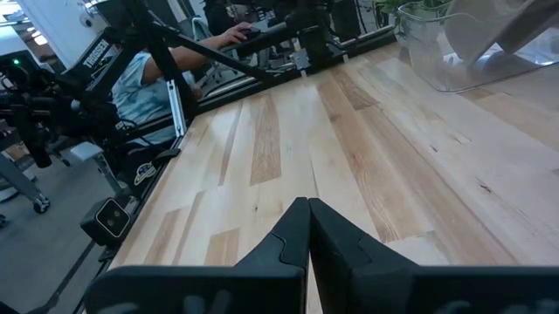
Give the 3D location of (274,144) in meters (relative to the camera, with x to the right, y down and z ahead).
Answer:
(-0.010, -0.023, 0.465)

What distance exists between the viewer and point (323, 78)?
25.40 inches

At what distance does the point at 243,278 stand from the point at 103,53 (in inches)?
32.92

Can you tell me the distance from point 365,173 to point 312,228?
0.835 ft

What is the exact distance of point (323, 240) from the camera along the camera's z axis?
79 mm

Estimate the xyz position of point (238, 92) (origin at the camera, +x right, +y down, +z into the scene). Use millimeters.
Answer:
(-108, -170, 736)

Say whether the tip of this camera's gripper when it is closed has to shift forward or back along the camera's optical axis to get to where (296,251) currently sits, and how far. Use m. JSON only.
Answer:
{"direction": "back", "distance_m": 0.045}

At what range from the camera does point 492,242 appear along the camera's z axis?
20.9 cm

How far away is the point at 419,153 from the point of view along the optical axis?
32.0 cm

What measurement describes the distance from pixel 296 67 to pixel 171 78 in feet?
1.029

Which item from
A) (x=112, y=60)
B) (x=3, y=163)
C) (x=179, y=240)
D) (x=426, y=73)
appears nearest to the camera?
(x=179, y=240)

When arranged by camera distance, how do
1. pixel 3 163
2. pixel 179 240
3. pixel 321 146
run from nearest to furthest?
pixel 179 240 < pixel 321 146 < pixel 3 163

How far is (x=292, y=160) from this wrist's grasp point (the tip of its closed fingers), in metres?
0.294

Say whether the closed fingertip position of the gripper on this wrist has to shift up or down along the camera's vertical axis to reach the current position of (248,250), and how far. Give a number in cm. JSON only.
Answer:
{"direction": "down", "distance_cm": 7.6}

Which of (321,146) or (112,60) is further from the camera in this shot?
(112,60)

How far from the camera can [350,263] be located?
0.197 feet

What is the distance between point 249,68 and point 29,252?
9.474 ft

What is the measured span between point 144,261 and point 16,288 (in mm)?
2570

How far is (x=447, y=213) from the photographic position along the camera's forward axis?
24.3 centimetres

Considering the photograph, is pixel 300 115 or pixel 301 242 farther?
pixel 300 115

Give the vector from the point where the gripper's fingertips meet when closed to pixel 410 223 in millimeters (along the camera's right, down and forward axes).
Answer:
(104, 39, 139)

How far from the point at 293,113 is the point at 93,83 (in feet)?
1.748

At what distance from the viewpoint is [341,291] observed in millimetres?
66

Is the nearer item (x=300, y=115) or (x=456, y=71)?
(x=456, y=71)

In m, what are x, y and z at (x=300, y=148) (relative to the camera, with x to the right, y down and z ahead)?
(0.029, -0.015, 0.422)

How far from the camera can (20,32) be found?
136.67 inches

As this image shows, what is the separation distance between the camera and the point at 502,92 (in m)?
0.359
